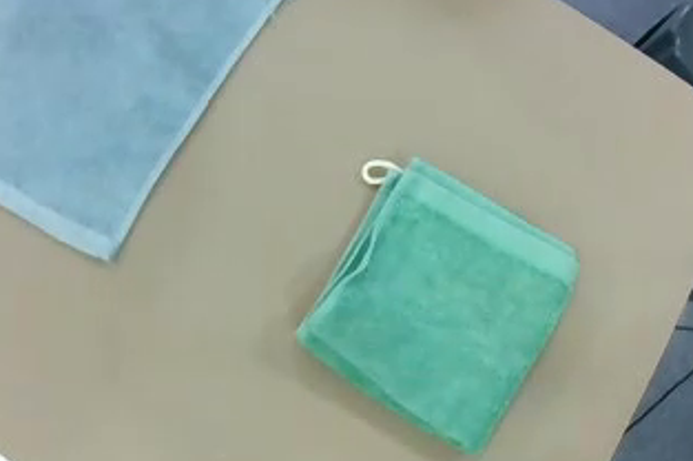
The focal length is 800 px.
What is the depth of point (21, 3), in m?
0.642
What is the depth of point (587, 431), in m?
0.637
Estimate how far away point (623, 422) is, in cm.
64.2
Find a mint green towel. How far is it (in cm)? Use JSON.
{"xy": [439, 309], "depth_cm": 60.6}
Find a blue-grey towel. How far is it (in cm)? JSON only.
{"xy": [60, 38], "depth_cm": 64.0}
